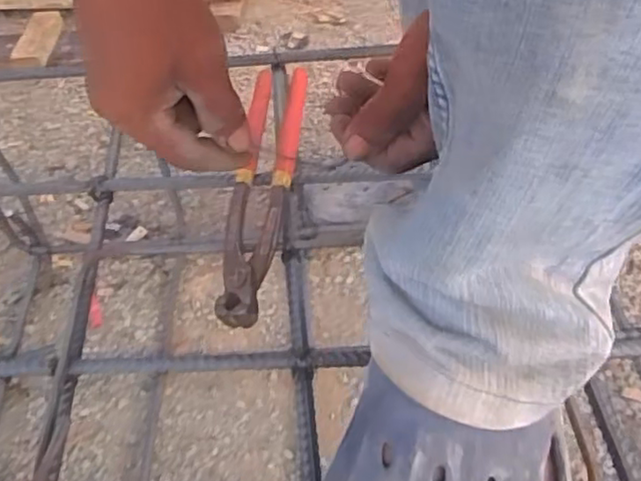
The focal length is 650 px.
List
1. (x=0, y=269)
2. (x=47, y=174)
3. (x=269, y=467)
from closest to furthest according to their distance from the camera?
(x=269, y=467)
(x=0, y=269)
(x=47, y=174)

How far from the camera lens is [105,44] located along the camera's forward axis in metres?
0.313

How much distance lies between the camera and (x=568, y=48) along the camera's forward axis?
167 millimetres

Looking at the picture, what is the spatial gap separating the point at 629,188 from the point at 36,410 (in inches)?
25.14

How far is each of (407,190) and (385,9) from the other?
528mm

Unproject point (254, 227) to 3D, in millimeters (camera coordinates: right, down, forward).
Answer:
(-87, -17, 843)

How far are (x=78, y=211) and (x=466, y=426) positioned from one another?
2.350 ft

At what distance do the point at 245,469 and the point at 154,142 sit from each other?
0.417 m

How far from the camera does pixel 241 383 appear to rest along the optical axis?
2.295 feet

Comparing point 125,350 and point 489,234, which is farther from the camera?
point 125,350

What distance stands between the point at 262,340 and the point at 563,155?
0.577 m

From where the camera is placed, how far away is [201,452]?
65.8 centimetres

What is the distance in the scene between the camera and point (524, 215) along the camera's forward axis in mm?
212

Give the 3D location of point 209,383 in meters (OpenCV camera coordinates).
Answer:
(-0.120, 0.151, 0.701)

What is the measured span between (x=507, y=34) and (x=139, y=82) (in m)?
0.194

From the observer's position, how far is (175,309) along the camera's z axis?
761 millimetres

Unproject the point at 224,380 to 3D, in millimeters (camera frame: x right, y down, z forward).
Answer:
(-104, 147, 702)

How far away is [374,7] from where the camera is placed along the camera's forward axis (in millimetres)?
1218

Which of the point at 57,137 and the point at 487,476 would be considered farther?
the point at 57,137

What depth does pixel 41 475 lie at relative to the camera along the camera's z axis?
13.31 inches

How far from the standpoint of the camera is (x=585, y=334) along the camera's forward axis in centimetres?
28.5

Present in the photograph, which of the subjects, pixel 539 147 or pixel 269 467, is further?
pixel 269 467

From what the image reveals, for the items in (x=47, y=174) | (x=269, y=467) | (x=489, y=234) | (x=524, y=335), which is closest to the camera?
(x=489, y=234)
